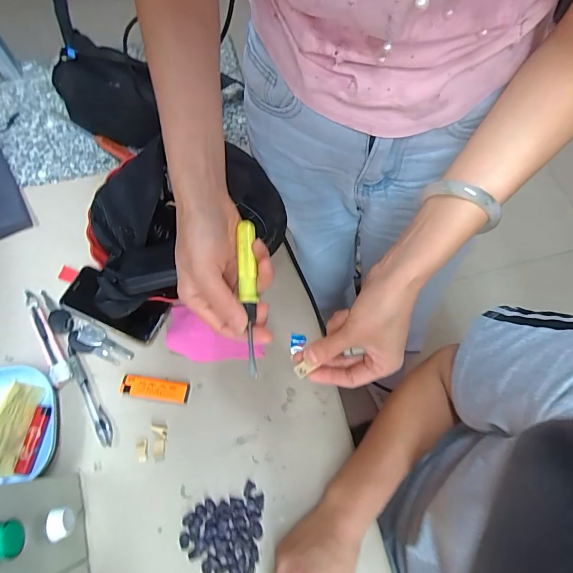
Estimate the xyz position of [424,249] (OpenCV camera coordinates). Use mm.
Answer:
(110, -29, 304)

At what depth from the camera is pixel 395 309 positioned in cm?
30.6

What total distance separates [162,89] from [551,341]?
14.87 inches

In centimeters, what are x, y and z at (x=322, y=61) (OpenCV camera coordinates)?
(3.0, -19.2, 33.2)

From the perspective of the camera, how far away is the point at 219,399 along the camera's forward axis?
18.48 inches

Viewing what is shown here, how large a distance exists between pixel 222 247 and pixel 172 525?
1.058 feet

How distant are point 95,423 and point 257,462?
0.654 ft

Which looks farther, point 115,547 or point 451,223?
point 115,547

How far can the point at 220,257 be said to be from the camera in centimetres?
30.7

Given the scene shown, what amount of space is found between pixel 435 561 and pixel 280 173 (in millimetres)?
457

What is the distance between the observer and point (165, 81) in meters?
0.325

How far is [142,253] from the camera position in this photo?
19.35 inches

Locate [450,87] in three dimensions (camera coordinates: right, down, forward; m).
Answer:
(0.138, -0.167, 0.326)

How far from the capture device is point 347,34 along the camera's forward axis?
31.1 centimetres

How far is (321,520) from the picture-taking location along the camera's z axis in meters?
0.383

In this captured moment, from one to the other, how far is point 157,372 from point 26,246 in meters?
0.301

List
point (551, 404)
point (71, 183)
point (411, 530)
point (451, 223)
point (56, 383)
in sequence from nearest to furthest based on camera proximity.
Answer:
point (551, 404) → point (451, 223) → point (411, 530) → point (56, 383) → point (71, 183)

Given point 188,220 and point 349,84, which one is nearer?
point 188,220

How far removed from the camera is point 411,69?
1.042 feet

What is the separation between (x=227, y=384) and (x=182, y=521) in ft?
0.512

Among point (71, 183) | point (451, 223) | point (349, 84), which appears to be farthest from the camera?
point (71, 183)

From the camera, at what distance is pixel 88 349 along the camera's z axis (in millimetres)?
491

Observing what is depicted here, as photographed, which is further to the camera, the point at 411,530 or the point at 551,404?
the point at 411,530
